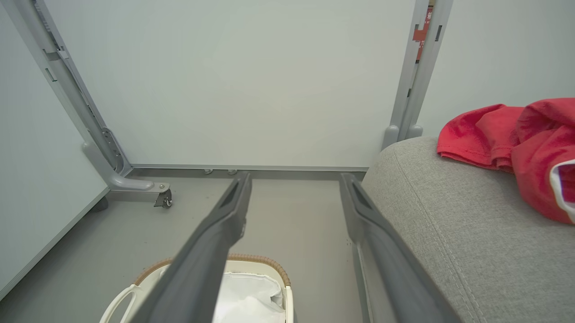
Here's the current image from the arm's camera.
**Question:** Camera distance of the point at (x=112, y=85) (inches)?
**Answer:** Around 27.1 inches.

**Question:** does the point at (x=446, y=73) exceed 11 inches in distance from the camera
**Answer:** Yep.

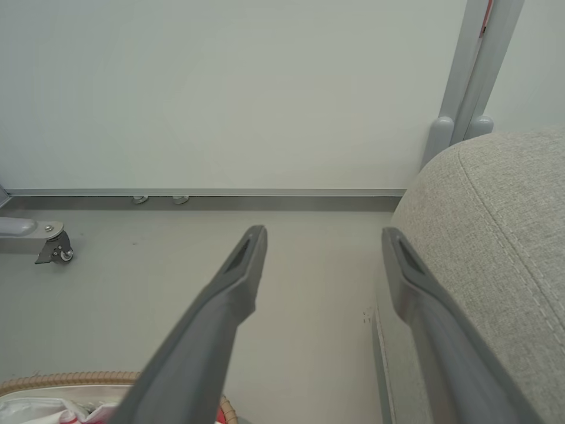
**Question:** Camera distance of the point at (x=12, y=122) (inches)?
**Answer:** Around 24.7 inches.

**Question:** does the point at (x=430, y=327) exceed 2 inches in distance from the camera
**Answer:** Yep.

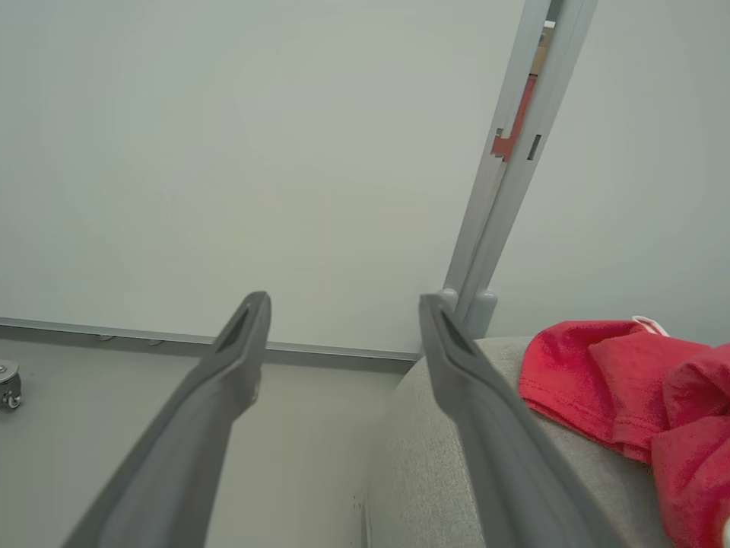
**Question:** Camera distance of the point at (x=282, y=149) (inches)?
**Answer:** Around 21.7 inches.

**Question:** does the point at (x=666, y=431) exceed 20 inches in distance from the camera
**Answer:** Nope.

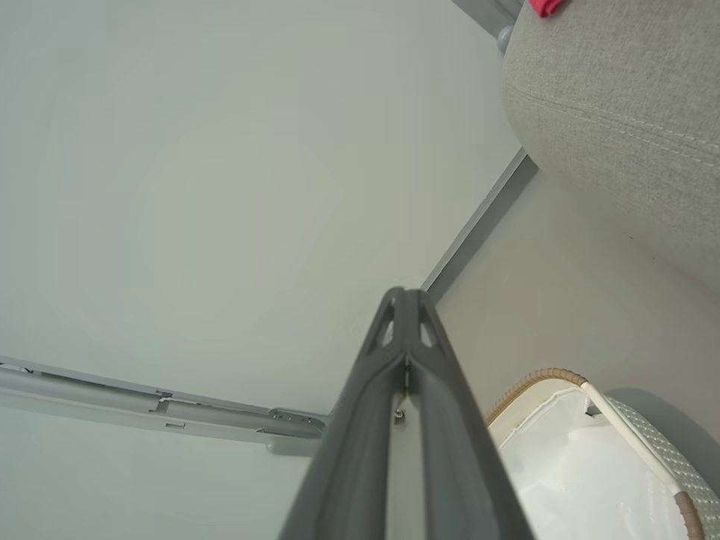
**Question:** Camera distance of the point at (x=509, y=236) (inches)?
**Answer:** Around 30.3 inches.

**Question:** does the point at (x=64, y=421) exceed 51 inches in distance from the camera
**Answer:** Nope.

